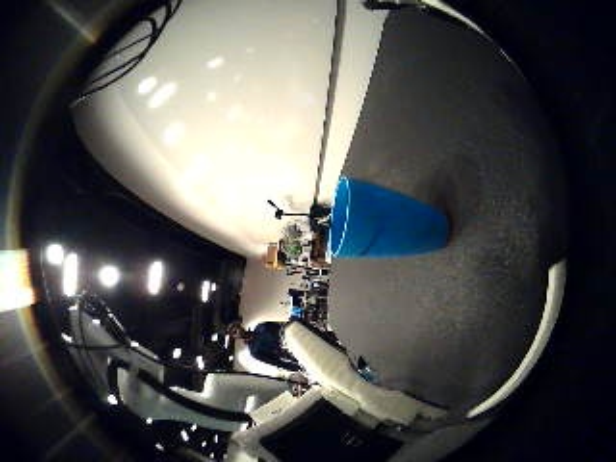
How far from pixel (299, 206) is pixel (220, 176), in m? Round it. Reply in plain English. Pixel (220, 176) and pixel (299, 206) sit about 0.84 meters from each other.
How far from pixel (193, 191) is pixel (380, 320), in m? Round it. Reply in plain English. Pixel (380, 320) and pixel (193, 191) sit about 1.91 meters from each other.
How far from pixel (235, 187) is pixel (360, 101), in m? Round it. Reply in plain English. Pixel (360, 101) and pixel (235, 187) sit about 1.22 meters from each other.
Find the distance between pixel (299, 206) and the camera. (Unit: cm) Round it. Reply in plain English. The camera sees pixel (299, 206) at a depth of 158 centimeters.
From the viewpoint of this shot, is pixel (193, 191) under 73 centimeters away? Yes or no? no
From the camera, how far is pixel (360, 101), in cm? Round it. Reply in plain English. The distance between the lens and pixel (360, 101) is 50 centimeters.
